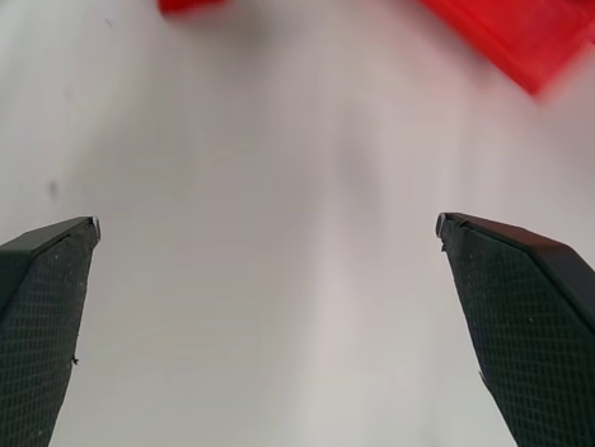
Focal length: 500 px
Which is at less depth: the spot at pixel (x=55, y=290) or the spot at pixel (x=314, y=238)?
spot at pixel (x=55, y=290)
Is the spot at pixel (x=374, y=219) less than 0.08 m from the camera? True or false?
False.
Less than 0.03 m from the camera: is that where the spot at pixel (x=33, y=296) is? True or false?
False.
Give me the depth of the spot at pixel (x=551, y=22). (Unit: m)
0.168
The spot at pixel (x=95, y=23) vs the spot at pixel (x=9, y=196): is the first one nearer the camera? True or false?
False.
